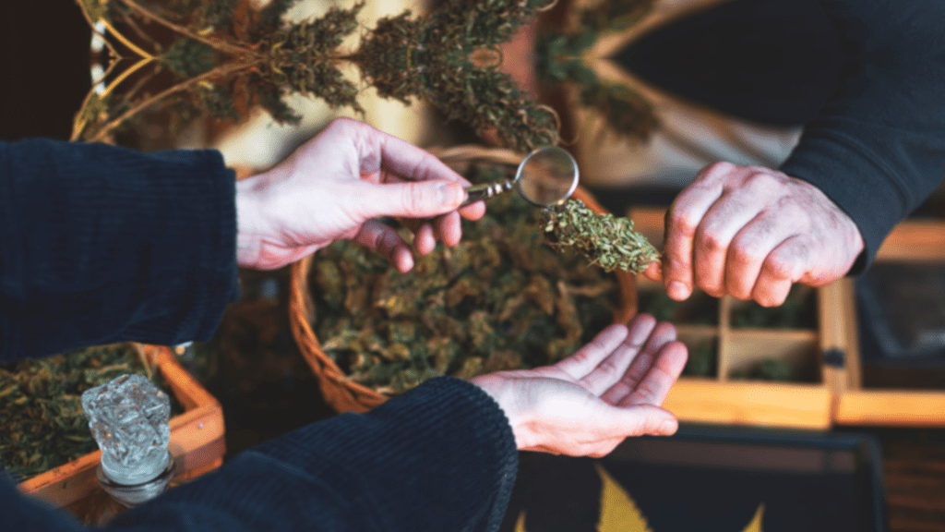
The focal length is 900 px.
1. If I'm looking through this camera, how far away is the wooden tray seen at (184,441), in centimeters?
The wooden tray seen at (184,441) sits about 61.6 centimeters away.
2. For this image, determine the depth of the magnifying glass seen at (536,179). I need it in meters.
Approximately 0.732 meters.
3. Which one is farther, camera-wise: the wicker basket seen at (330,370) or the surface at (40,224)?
It's the wicker basket seen at (330,370).
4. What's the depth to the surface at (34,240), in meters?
The surface at (34,240) sits about 0.492 meters away.
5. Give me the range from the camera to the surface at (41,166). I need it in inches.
Estimated at 19.6 inches.
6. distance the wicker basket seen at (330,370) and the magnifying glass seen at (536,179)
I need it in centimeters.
They're about 22.3 centimeters apart.
